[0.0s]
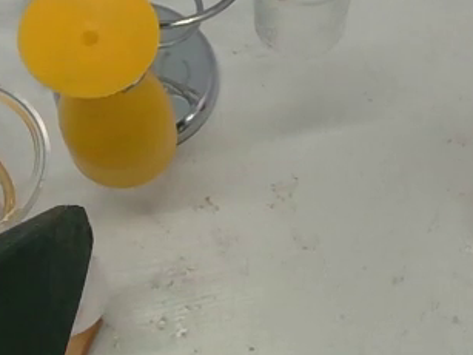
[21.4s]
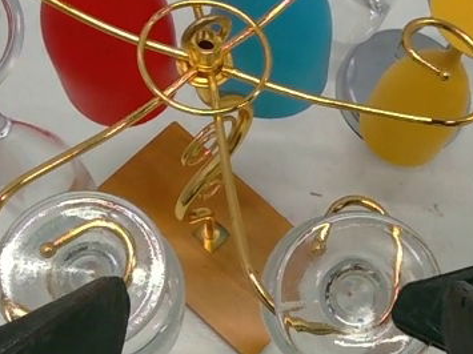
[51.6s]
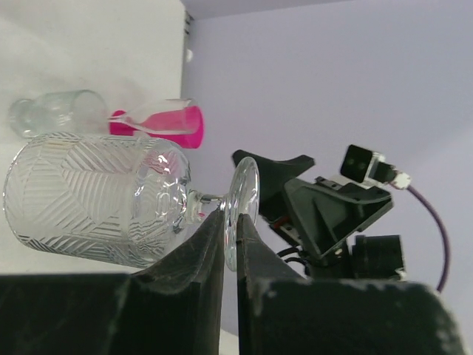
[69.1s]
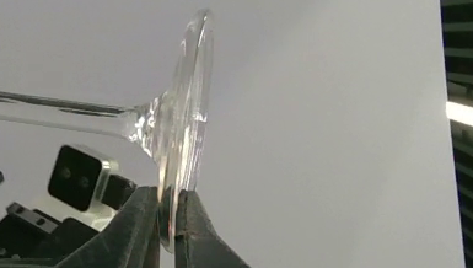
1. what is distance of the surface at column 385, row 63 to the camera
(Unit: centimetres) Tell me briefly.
I'd say 80.6 centimeters.
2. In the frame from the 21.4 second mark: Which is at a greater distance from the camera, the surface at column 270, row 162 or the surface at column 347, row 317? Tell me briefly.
The surface at column 270, row 162, by depth.
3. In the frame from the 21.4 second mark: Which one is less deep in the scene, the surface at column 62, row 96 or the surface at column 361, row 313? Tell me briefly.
Looks like the surface at column 361, row 313.
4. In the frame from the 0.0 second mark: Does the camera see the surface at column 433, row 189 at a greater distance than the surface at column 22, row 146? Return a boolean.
true
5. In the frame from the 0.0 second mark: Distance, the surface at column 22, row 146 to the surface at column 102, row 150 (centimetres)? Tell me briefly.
Close to 20.3 centimeters.
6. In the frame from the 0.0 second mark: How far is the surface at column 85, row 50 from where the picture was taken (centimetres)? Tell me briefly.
Its depth is about 37.0 centimeters.
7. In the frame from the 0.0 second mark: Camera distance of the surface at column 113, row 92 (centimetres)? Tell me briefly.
36.2 centimeters or so.
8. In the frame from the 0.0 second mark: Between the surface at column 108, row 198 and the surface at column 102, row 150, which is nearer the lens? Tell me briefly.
It's the surface at column 102, row 150.
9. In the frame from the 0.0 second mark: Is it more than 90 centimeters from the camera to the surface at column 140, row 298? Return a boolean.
false
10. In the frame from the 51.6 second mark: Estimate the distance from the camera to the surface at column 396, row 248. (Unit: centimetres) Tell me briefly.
Estimated at 35.6 centimeters.
